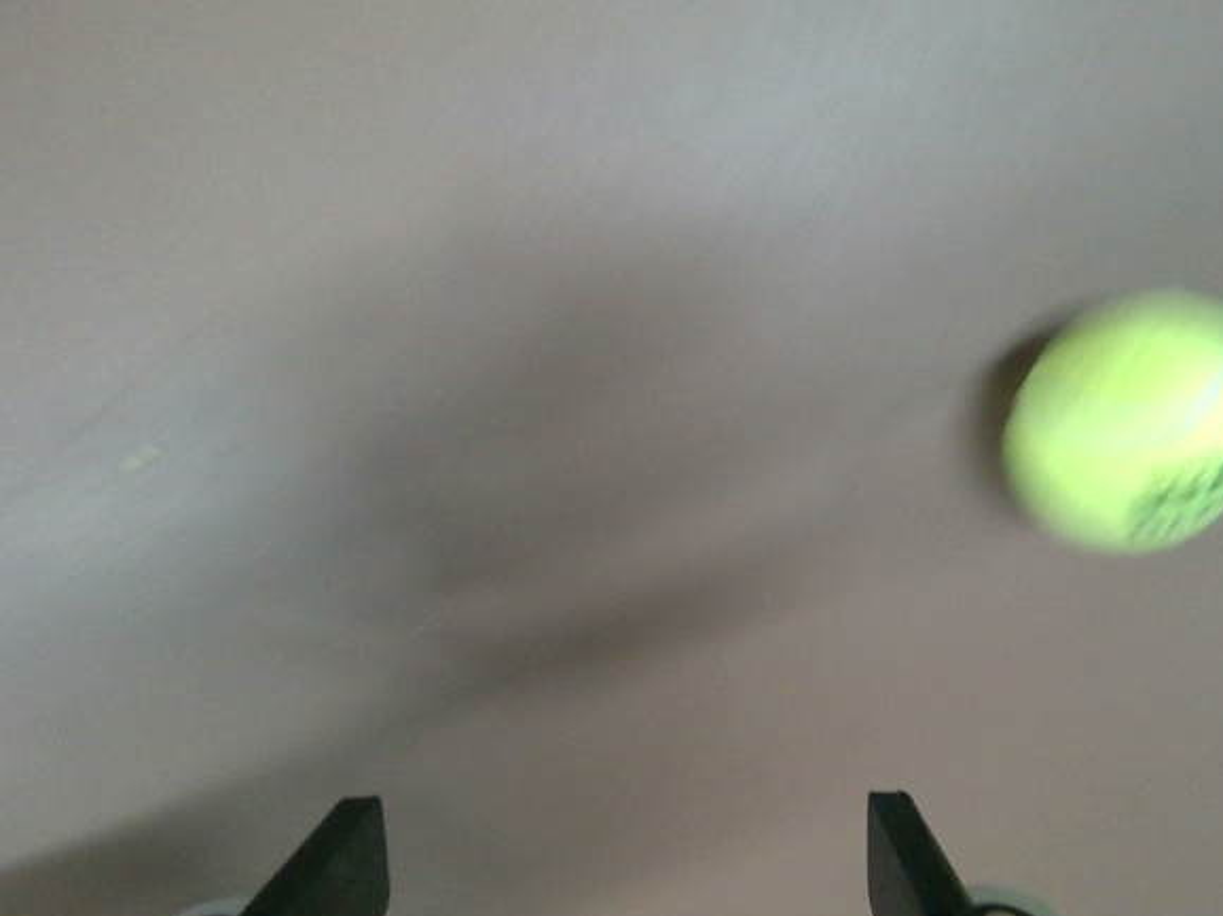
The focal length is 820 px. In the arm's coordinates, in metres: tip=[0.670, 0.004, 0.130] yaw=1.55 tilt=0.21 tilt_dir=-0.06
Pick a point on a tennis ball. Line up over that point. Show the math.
Tennis ball: pixel (1143, 422)
Going straight down, the gripper lands at: (650, 558)
Offset right in the image: about 0.140 m
Offset up in the image: about 0.059 m
Image right, in the arm's axes = (cos(yaw), sin(yaw)) = (cos(1.55), sin(1.55)) = (0.021, 1.000)
Image up, in the arm's axes = (-sin(yaw), cos(yaw)) = (-1.000, 0.021)
Move = offset right * image right + offset up * image up = 0.140 * (0.021, 1.000) + 0.059 * (-1.000, 0.021) = (-0.056, 0.141) m
Target = tip + move = (0.670, 0.004) + (-0.056, 0.141) = (0.614, 0.145) m
Distance to move = sqrt((-0.056)^2 + 0.141^2) = 0.152 m
Already lined up (within 0.02 m)? 0.152 >= 0.02, so no
